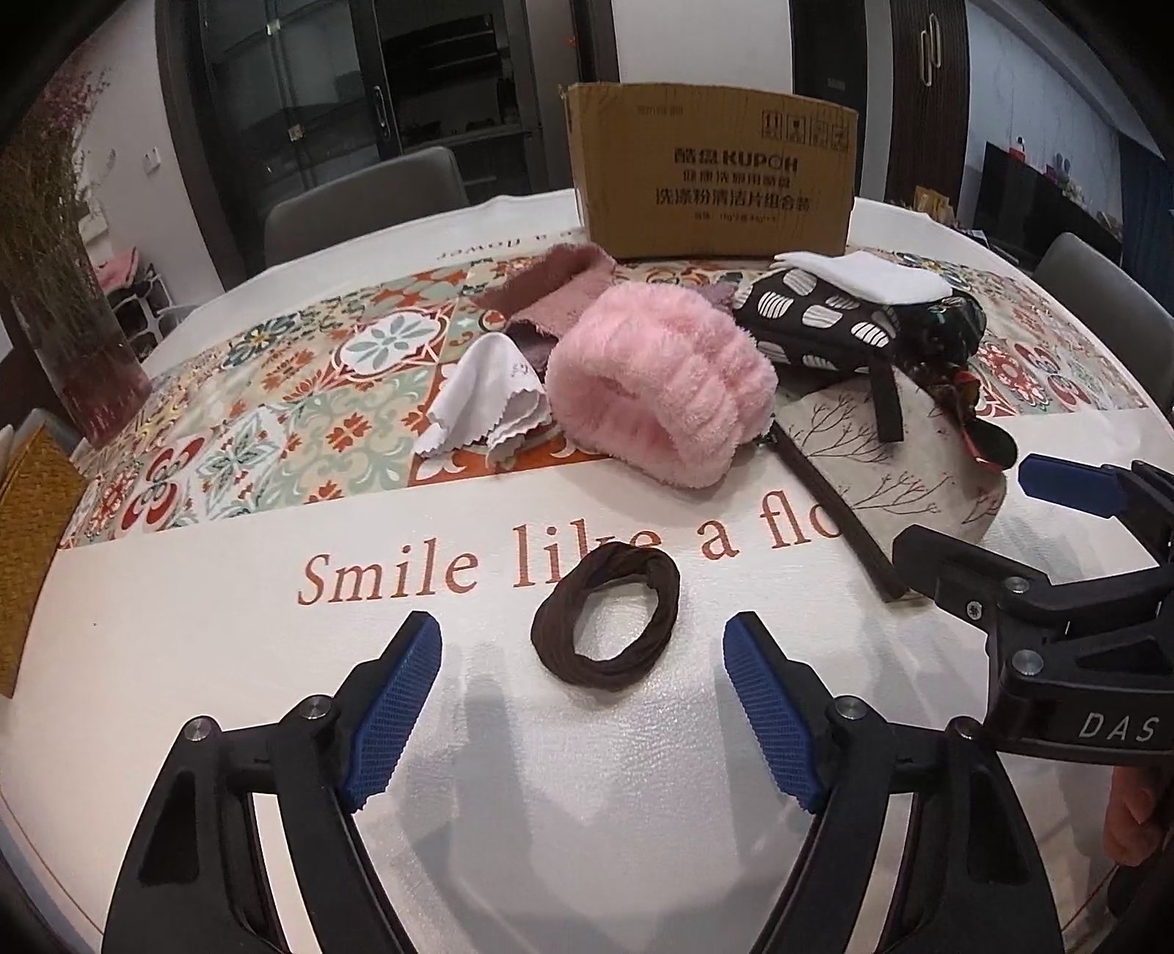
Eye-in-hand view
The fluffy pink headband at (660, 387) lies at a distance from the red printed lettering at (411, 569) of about 11.0 cm.
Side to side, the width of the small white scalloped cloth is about 4.3 cm.
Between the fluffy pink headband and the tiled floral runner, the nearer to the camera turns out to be the fluffy pink headband.
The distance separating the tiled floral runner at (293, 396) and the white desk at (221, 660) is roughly 18.7 cm.
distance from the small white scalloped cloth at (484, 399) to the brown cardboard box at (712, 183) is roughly 25.4 cm
